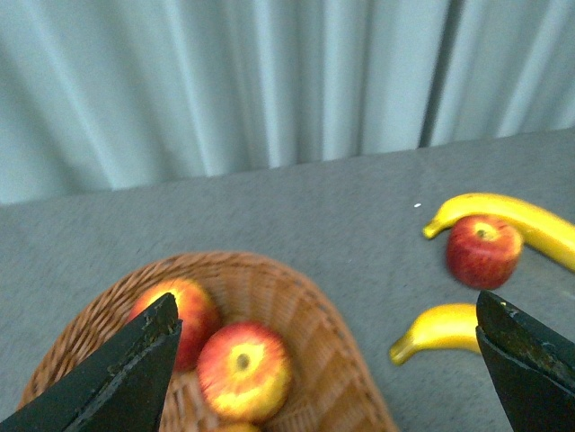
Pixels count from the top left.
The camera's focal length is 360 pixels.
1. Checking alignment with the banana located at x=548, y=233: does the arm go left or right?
Looks like right.
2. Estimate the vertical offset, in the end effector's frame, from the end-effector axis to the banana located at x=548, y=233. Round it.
It's 14 cm down in the gripper's frame.
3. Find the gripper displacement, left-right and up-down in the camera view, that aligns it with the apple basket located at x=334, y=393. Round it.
About 3 cm right and 18 cm down.
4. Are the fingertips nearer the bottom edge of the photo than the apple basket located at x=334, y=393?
No.
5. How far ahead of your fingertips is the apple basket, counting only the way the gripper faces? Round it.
That'd be 9 cm.
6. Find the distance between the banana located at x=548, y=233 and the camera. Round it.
The depth is 39 cm.
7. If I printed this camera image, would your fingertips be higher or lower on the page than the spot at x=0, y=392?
In the camera image, the fingertips appear higher than the spot at x=0, y=392.
